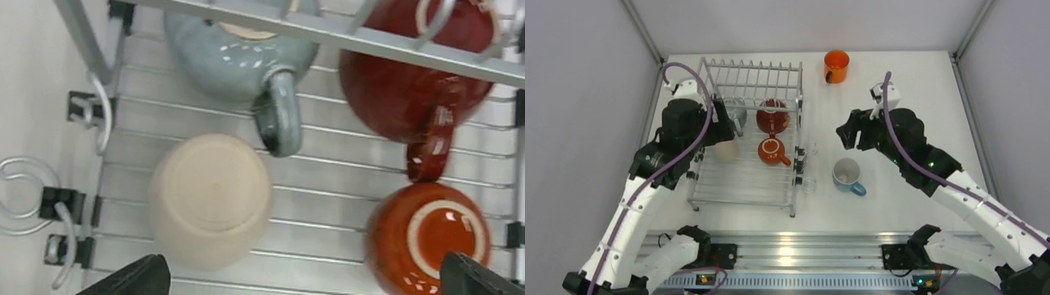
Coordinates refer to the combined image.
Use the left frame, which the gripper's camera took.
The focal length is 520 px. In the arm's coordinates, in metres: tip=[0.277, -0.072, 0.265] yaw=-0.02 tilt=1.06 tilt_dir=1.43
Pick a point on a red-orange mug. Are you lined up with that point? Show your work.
Red-orange mug: at (431, 240)
Spot straight below the gripper: (237, 283)
Gap right in the picture ~ 0.110 m
Gap up in the picture ~ 0.024 m
Picture right, in the arm's axes = (cos(yaw), sin(yaw)) = (cos(-0.02), sin(-0.02)) = (1.000, -0.020)
Picture up, in the arm's axes = (-sin(yaw), cos(yaw)) = (0.020, 1.000)
Move = gap right * picture right + gap up * picture up = 0.110 * (1.000, -0.020) + 0.024 * (0.020, 1.000) = (0.110, 0.022) m
Target = tip + move = (0.277, -0.072) + (0.110, 0.022) = (0.387, -0.050) m
Distance to move = sqrt(0.110**2 + 0.022**2) = 0.112 m
Lined up (within 0.02 m)? 0.112 >= 0.02, so no
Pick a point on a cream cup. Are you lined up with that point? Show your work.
Cream cup: at (210, 200)
Spot straight below the gripper: (237, 283)
Gap right in the picture ~ -0.025 m
Gap up in the picture ~ 0.036 m
Picture right, in the arm's axes = (cos(yaw), sin(yaw)) = (cos(-0.02), sin(-0.02)) = (1.000, -0.020)
Picture up, in the arm's axes = (-sin(yaw), cos(yaw)) = (0.020, 1.000)
Move = gap right * picture right + gap up * picture up = -0.025 * (1.000, -0.020) + 0.036 * (0.020, 1.000) = (-0.024, 0.036) m
Target = tip + move = (0.277, -0.072) + (-0.024, 0.036) = (0.253, -0.036) m
Distance to move = sqrt((-0.024)**2 + 0.036**2) = 0.043 m
Lined up (within 0.02 m)? 0.043 >= 0.02, so no
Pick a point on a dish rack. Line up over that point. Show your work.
Dish rack: at (325, 28)
Spot straight below the gripper: (237, 283)
Gap right in the picture ~ 0.018 m
Gap up in the picture ~ 0.097 m
Picture right, in the arm's axes = (cos(yaw), sin(yaw)) = (cos(-0.02), sin(-0.02)) = (1.000, -0.020)
Picture up, in the arm's axes = (-sin(yaw), cos(yaw)) = (0.020, 1.000)
Move = gap right * picture right + gap up * picture up = 0.018 * (1.000, -0.020) + 0.097 * (0.020, 1.000) = (0.020, 0.097) m
Target = tip + move = (0.277, -0.072) + (0.020, 0.097) = (0.297, 0.025) m
Distance to move = sqrt(0.020**2 + 0.097**2) = 0.099 m
Lined up before moving (within 0.02 m)? 0.099 >= 0.02, so no
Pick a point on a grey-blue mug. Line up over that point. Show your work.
Grey-blue mug: at (224, 65)
Spot straight below the gripper: (237, 283)
Gap right in the picture ~ -0.018 m
Gap up in the picture ~ 0.117 m
Picture right, in the arm's axes = (cos(yaw), sin(yaw)) = (cos(-0.02), sin(-0.02)) = (1.000, -0.020)
Picture up, in the arm's axes = (-sin(yaw), cos(yaw)) = (0.020, 1.000)
Move = gap right * picture right + gap up * picture up = -0.018 * (1.000, -0.020) + 0.117 * (0.020, 1.000) = (-0.016, 0.117) m
Target = tip + move = (0.277, -0.072) + (-0.016, 0.117) = (0.261, 0.045) m
Distance to move = sqrt((-0.016)**2 + 0.117**2) = 0.118 m
Lined up before moving (within 0.02 m)? 0.118 >= 0.02, so no
